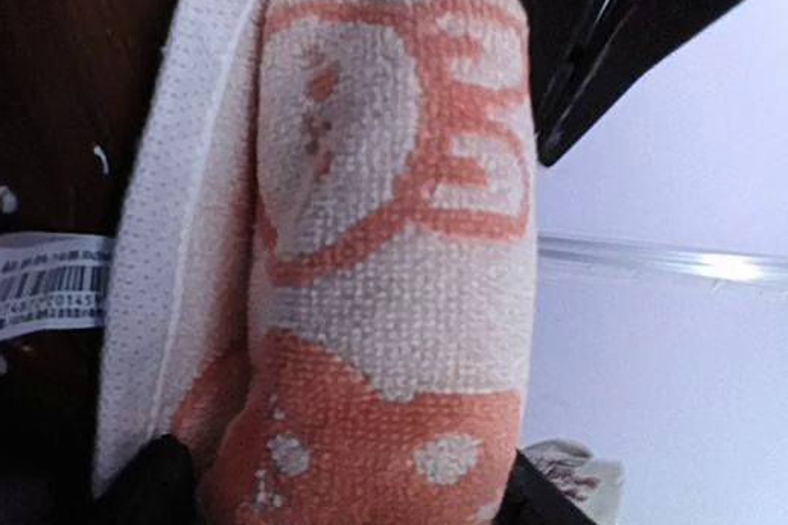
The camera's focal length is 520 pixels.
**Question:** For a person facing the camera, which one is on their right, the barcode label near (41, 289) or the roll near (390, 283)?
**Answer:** the barcode label

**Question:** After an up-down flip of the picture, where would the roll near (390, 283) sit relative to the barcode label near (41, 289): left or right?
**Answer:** right

